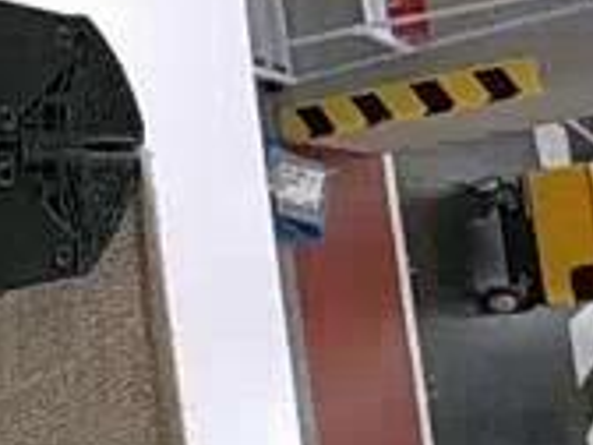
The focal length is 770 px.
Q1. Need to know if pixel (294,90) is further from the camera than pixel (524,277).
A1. No

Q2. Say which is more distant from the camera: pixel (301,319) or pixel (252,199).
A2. Pixel (301,319)

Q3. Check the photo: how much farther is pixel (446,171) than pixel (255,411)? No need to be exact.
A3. 11 feet

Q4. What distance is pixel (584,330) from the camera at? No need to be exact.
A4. 23 feet

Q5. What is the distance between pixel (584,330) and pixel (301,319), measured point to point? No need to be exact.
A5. 18 feet

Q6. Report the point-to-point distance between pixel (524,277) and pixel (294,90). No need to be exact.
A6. 7 feet

